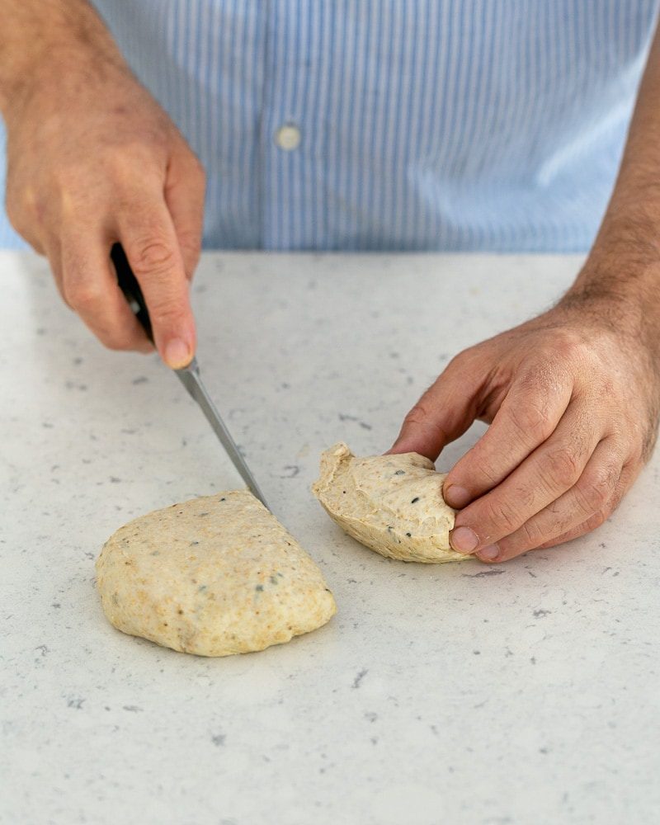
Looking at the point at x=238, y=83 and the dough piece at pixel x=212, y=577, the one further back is the point at x=238, y=83.
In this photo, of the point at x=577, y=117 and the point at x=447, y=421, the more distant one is the point at x=577, y=117.
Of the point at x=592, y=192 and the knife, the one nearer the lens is the knife.
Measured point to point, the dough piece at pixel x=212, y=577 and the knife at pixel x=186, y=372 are 0.156 metres apart.
